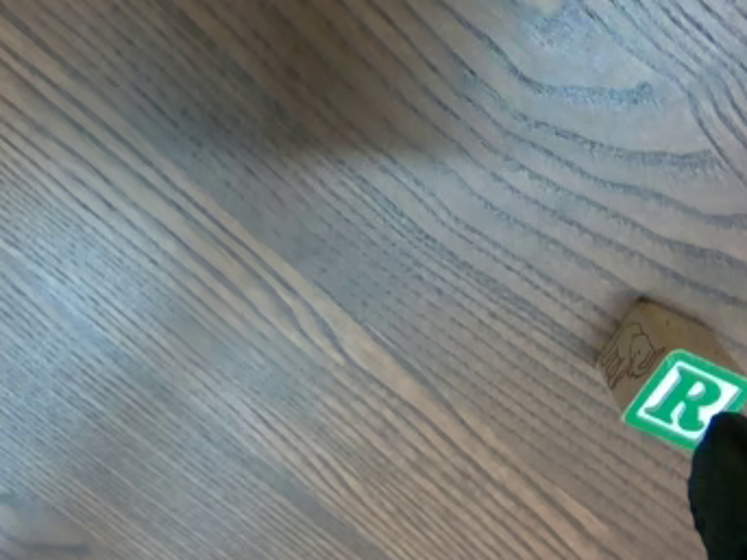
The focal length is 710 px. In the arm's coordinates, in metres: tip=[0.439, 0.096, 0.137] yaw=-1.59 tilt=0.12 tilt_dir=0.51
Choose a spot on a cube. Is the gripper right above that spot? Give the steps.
Cube: at (674, 378)
Going straight down, the gripper lands at: (342, 154)
Gap right in the picture ≈ 0.103 m
Gap up in the picture ≈ -0.058 m
Picture right, in the arm's axes = (cos(yaw), sin(yaw)) = (cos(-1.59), sin(-1.59)) = (-0.019, -1.000)
Picture up, in the arm's axes = (-sin(yaw), cos(yaw)) = (1.000, -0.019)
Move = gap right * picture right + gap up * picture up = 0.103 * (-0.019, -1.000) + (-0.058) * (1.000, -0.019) = (-0.060, -0.102) m
Goal = tip + move = (0.439, 0.096) + (-0.060, -0.102) = (0.379, -0.006) m
Distance to move = sqrt((-0.060)^2 + (-0.102)^2) = 0.118 m
Lined up (within 0.02 m)? 0.118 >= 0.02, so no
